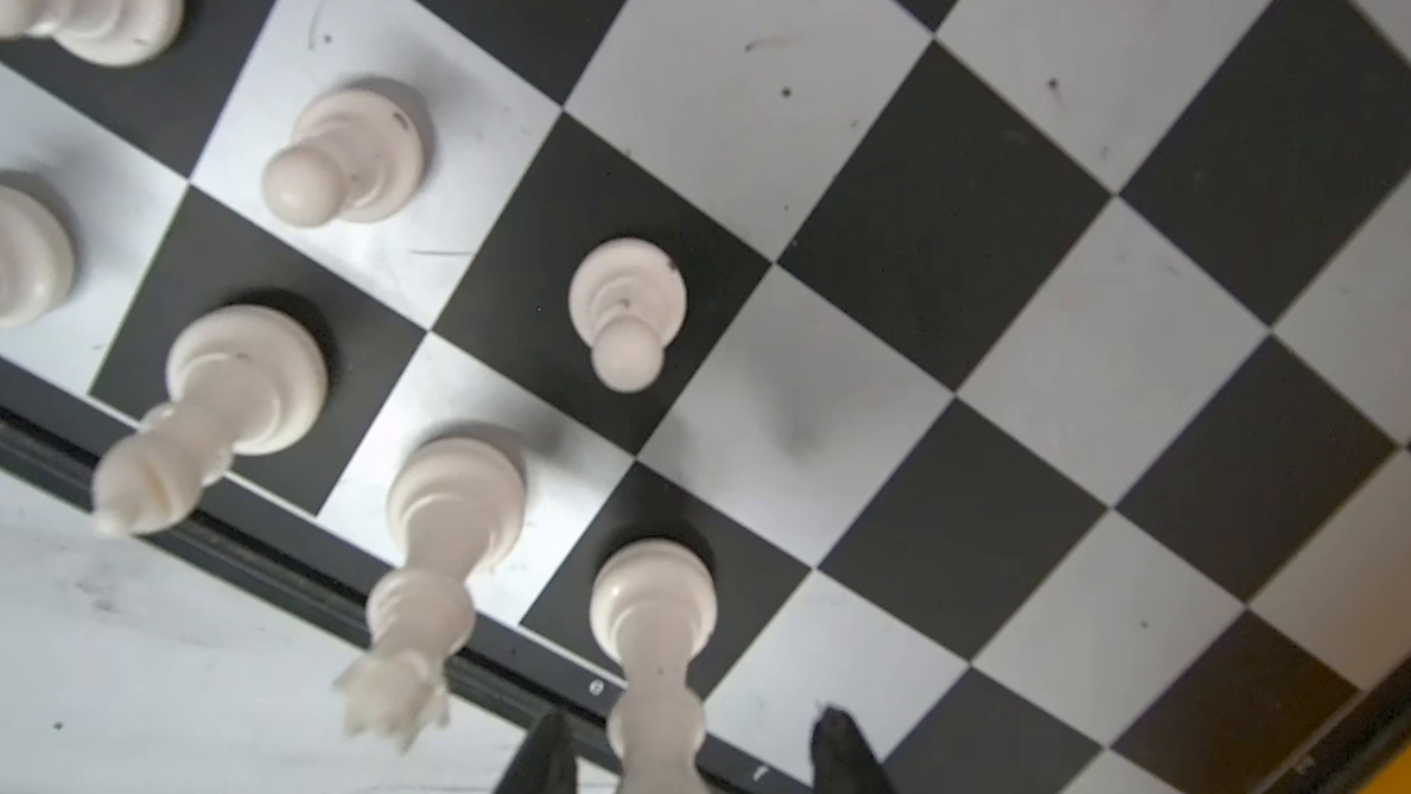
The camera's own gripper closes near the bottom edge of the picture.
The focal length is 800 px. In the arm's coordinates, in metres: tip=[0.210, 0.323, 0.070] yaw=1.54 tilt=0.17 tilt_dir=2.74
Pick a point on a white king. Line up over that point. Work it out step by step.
White king: at (648, 615)
Going straight down, the gripper lands at: (677, 716)
Error right in the image ≈ -0.003 m
Error up in the image ≈ 0.000 m
Image right, in the arm's axes = (cos(yaw), sin(yaw)) = (cos(1.54), sin(1.54)) = (0.031, 1.000)
Image up, in the arm's axes = (-sin(yaw), cos(yaw)) = (-1.000, 0.031)
Move = error right · image right + error up · image up = -0.003 · (0.031, 1.000) + 0.000 · (-1.000, 0.031) = (0.000, -0.003) m
Goal = tip + move = (0.210, 0.323) + (0.000, -0.003) = (0.210, 0.320) m
Length of the move = √(0.000² + (-0.003)²) = 0.003 m
Already lined up (within 0.02 m)? 0.003 < 0.02, so yes
